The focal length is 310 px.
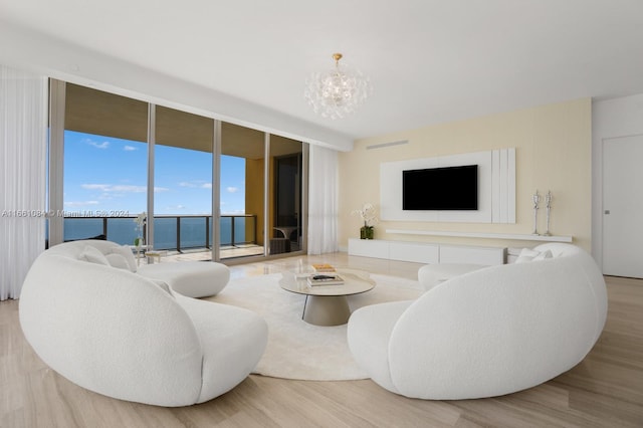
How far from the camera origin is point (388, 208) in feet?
22.1

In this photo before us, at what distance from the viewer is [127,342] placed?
1.34 metres

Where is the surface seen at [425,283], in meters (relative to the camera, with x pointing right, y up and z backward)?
(1.11, -0.75, -3.29)

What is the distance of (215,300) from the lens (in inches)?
127

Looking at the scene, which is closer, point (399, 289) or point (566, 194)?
point (399, 289)

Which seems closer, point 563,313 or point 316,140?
point 563,313

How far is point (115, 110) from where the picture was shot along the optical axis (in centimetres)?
439

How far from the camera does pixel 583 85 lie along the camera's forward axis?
13.6ft

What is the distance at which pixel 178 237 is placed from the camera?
550 centimetres

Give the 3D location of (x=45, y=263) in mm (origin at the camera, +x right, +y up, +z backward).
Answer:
(-1483, -267, -1655)

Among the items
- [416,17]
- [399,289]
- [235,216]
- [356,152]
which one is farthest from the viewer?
[356,152]

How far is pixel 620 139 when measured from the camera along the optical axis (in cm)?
465

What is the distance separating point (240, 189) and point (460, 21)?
4.44m

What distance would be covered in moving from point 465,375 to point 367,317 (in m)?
0.56

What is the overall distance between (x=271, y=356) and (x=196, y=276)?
149 centimetres

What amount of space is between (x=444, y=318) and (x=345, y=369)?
0.77 metres

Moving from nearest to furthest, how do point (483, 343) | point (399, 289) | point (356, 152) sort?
point (483, 343) → point (399, 289) → point (356, 152)

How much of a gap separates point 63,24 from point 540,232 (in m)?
6.63

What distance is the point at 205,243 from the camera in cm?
571

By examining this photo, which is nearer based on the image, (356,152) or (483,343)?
(483,343)

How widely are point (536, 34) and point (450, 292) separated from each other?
9.73ft

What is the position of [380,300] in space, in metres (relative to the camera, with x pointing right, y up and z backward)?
(0.63, -0.93, -3.29)

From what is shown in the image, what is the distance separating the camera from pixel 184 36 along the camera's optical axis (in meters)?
3.06
